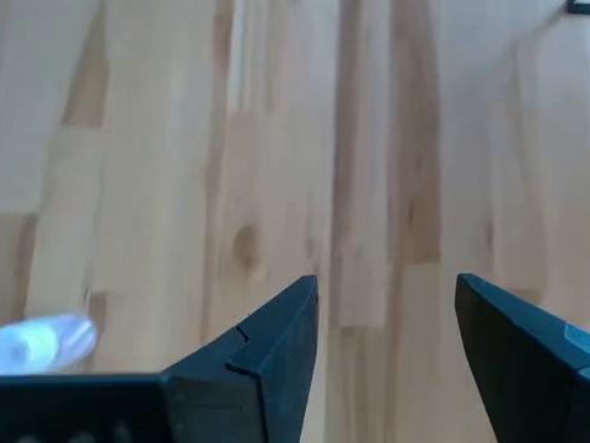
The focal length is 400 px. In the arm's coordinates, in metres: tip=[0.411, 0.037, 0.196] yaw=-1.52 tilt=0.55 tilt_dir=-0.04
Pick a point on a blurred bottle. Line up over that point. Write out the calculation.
Blurred bottle: pixel (38, 345)
Spot straight below the gripper: (355, 294)
Error right in the picture ≈ -0.189 m
Error up in the picture ≈ -0.030 m
Picture right, in the arm's axes = (cos(yaw), sin(yaw)) = (cos(-1.52), sin(-1.52)) = (0.051, -0.999)
Picture up, in the arm's axes = (-sin(yaw), cos(yaw)) = (0.999, 0.051)
Move = error right × picture right + error up × picture up = -0.189 × (0.051, -0.999) + (-0.030) × (0.999, 0.051) = (-0.040, 0.187) m
Goal = tip + move = (0.411, 0.037) + (-0.040, 0.187) = (0.371, 0.224) m
Distance to move = √((-0.040)² + 0.187²) = 0.191 m
Already lined up (within 0.02 m)? 0.191 ≥ 0.02, so no
